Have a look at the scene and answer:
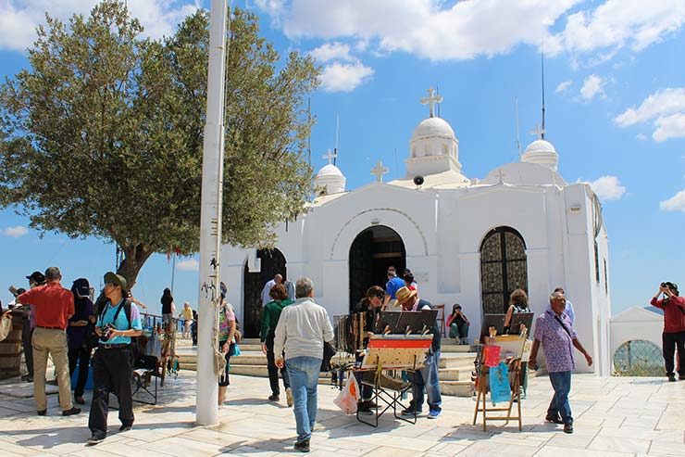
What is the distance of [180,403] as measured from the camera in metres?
8.19

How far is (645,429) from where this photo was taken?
665 cm

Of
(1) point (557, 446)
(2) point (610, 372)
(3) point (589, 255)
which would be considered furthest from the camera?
(2) point (610, 372)

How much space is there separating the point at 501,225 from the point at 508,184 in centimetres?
184

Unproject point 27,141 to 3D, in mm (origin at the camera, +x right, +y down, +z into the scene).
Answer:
(-4670, -1289, 8836)

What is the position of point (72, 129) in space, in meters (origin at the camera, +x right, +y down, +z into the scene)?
(-3.91, -1.44, 8.65)

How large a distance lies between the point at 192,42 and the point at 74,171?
2.78 m

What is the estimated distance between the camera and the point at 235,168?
8.95m

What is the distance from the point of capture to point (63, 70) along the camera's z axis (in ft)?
28.7

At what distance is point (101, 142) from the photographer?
8.59m

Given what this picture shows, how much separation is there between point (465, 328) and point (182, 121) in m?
9.01

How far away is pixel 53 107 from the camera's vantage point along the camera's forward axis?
28.5ft

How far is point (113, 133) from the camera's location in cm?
861

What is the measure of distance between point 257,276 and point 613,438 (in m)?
13.1

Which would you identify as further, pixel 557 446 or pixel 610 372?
pixel 610 372

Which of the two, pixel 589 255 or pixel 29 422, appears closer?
pixel 29 422

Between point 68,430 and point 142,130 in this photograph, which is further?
point 142,130

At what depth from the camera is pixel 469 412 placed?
7.85m

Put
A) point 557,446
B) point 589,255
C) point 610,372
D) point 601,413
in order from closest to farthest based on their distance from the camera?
point 557,446, point 601,413, point 589,255, point 610,372

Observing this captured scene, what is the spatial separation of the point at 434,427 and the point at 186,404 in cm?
345

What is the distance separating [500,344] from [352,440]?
2005mm

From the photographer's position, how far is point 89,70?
8867mm

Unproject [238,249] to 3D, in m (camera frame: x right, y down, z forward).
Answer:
(-3.15, 0.64, 18.05)
